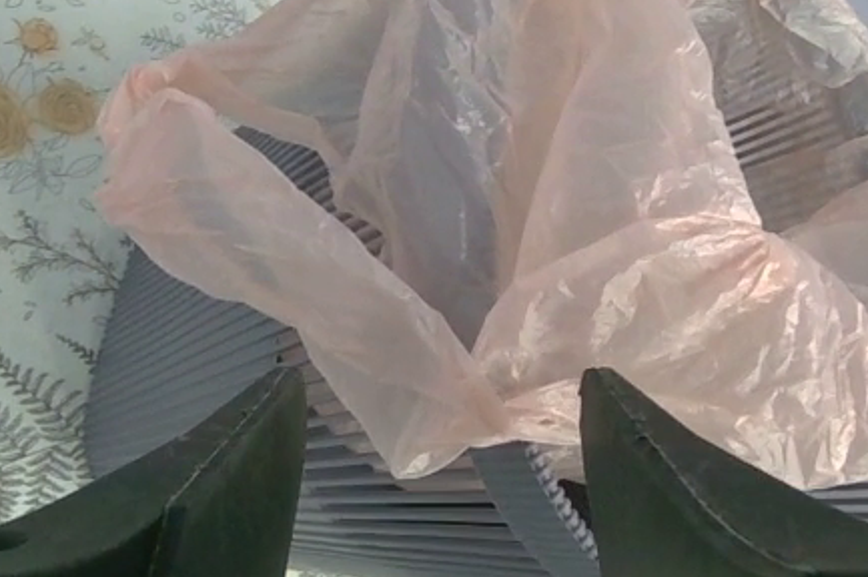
[request] In the approach direction, what's the distance between the fingertips and the trash bag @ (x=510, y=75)?
A: 67 millimeters B: 19 millimeters C: 10 millimeters D: 36 millimeters
[reply] A: 67 millimeters
[request] Does the direction the gripper faces take it within 35 millimeters of the trash bag?
A: No B: Yes
[reply] B: Yes
